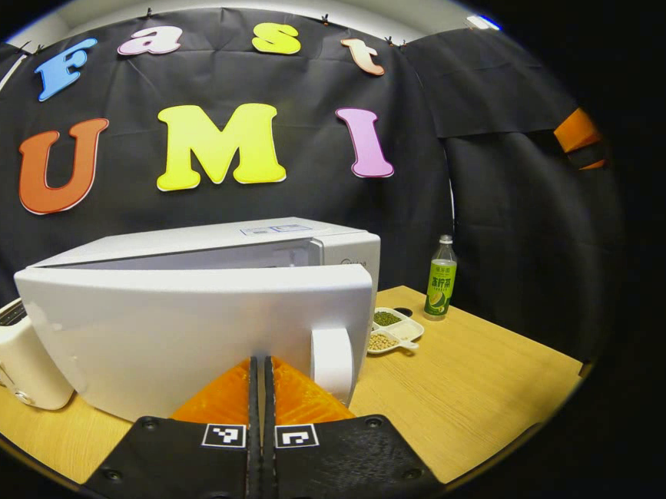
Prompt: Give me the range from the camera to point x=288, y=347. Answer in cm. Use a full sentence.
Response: Looking through the camera, point x=288, y=347 is about 13.4 cm away.

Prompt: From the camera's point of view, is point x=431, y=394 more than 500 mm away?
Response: Nope

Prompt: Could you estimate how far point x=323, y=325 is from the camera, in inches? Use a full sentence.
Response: The range from the camera to point x=323, y=325 is 5.4 in.

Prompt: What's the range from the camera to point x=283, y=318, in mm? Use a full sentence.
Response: From the lens, point x=283, y=318 is about 128 mm away.

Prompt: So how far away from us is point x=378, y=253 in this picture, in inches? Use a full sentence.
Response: The distance between the lens and point x=378, y=253 is 10.0 in.

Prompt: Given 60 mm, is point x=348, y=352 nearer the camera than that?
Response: Nope

